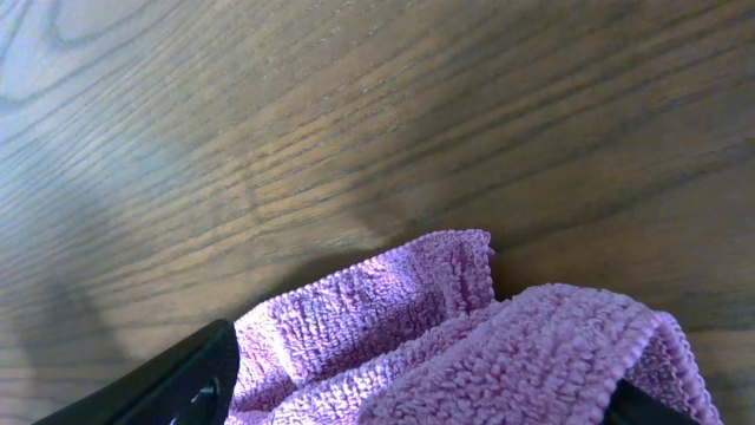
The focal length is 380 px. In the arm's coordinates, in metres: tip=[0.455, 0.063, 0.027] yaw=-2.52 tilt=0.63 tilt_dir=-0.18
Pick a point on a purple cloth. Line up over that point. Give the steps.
Purple cloth: at (389, 346)
Spot straight below the gripper: (415, 322)
Offset right in the picture: about -0.009 m
Offset up in the picture: about -0.009 m
Picture right, in the arm's axes = (cos(yaw), sin(yaw)) = (cos(-2.52), sin(-2.52)) = (-0.813, -0.582)
Picture up, in the arm's axes = (-sin(yaw), cos(yaw)) = (0.582, -0.813)
Move = offset right * picture right + offset up * picture up = -0.009 * (-0.813, -0.582) + (-0.009) * (0.582, -0.813) = (0.002, 0.013) m
Target = tip + move = (0.455, 0.063) + (0.002, 0.013) = (0.457, 0.076) m
Distance to move = sqrt(0.002^2 + 0.013^2) = 0.013 m
Lined up already (within 0.02 m)? 0.013 < 0.02, so yes
